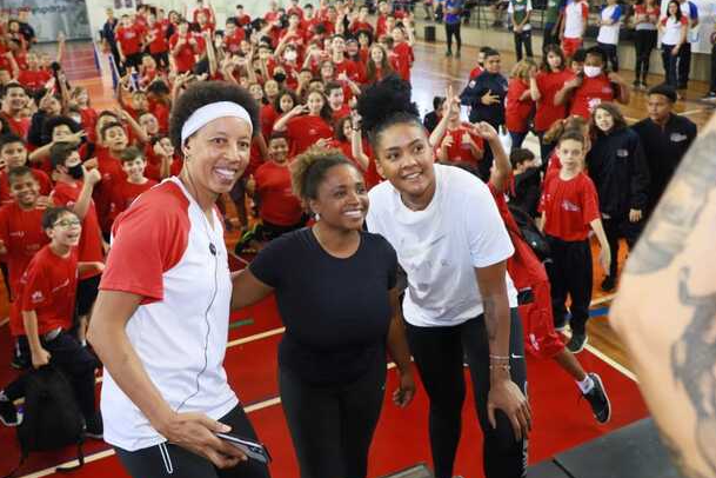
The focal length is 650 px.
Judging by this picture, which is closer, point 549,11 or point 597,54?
point 597,54

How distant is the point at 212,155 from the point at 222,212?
6.19 metres

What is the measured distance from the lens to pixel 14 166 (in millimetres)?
4877

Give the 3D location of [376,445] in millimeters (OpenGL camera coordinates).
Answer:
(117, -1297, -4170)

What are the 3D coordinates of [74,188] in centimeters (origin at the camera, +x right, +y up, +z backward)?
(-220, 39, -501)

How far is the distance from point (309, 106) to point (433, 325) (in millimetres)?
4689

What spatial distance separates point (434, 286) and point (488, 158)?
16.7ft

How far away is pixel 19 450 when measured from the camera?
14.2ft

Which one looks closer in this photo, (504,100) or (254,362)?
(254,362)

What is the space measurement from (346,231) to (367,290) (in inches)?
10.0

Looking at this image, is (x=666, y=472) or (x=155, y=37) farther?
(x=155, y=37)

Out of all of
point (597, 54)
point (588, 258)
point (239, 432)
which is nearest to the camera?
point (239, 432)

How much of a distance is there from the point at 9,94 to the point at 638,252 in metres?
7.78

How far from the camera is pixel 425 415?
175 inches

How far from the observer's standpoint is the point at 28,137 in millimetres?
6578

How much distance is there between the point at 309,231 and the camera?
2663mm

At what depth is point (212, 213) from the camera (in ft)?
7.58

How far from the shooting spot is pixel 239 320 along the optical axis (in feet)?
19.3

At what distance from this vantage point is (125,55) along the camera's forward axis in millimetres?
15279

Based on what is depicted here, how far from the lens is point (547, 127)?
25.4ft

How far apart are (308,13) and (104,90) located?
569 cm

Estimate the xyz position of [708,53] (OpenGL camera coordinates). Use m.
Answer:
(7.22, 3.82, -13.32)

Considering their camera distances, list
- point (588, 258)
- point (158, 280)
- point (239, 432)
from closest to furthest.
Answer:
point (158, 280) → point (239, 432) → point (588, 258)
